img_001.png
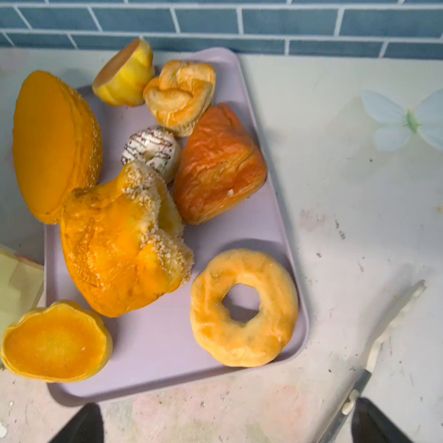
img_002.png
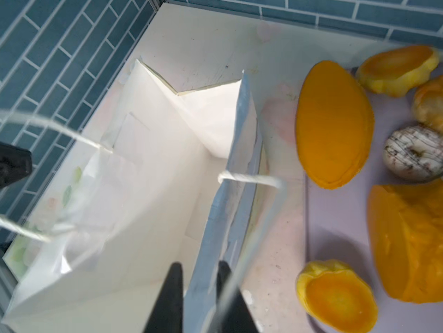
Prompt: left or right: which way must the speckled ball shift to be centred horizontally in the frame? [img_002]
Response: left

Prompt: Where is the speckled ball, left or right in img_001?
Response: left

